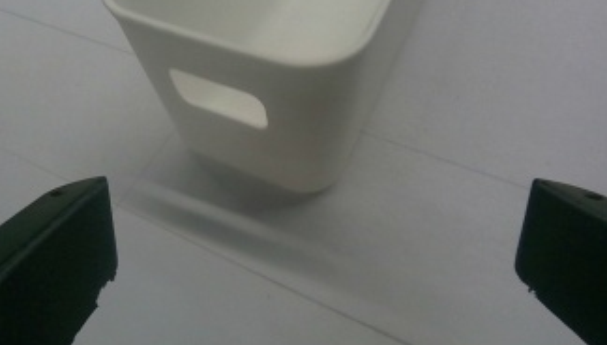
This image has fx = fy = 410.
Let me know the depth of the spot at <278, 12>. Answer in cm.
Looking through the camera, the spot at <278, 12> is about 26.9 cm away.
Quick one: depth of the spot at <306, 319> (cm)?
From the lens, the spot at <306, 319> is about 17.5 cm away.
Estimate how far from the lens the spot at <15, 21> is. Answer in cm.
The distance from the camera to the spot at <15, 21> is 28.2 cm.
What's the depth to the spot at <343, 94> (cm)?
In camera coordinates, the spot at <343, 94> has a depth of 13.6 cm.
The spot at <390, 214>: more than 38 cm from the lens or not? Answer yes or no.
no
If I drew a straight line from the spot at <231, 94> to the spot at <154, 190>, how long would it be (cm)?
The real-world distance between the spot at <231, 94> and the spot at <154, 190> is approximately 7.0 cm.
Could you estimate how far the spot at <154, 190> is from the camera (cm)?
Seen from the camera, the spot at <154, 190> lies at a depth of 20.8 cm.
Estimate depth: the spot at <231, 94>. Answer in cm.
The spot at <231, 94> appears at a camera distance of 23.3 cm.
